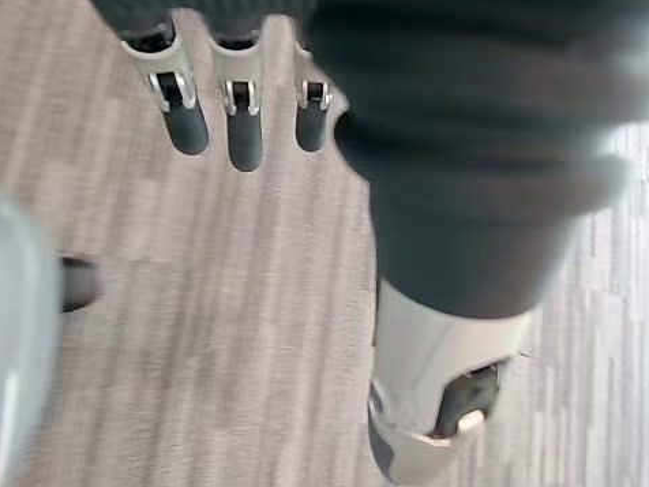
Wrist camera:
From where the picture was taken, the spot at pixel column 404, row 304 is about 7.6 cm away.
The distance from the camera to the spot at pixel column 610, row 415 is 113.7 cm.
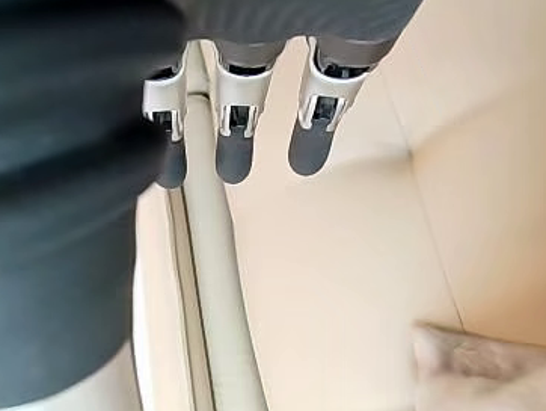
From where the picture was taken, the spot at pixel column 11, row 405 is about 5.9 cm away.
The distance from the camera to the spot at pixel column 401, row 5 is 9.1 cm.
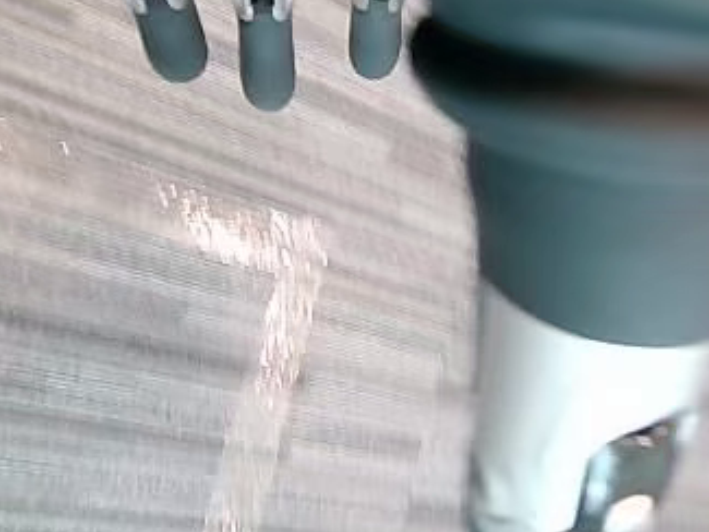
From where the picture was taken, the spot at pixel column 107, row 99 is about 55.3 cm away.
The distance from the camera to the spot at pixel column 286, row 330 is 64.7 cm.
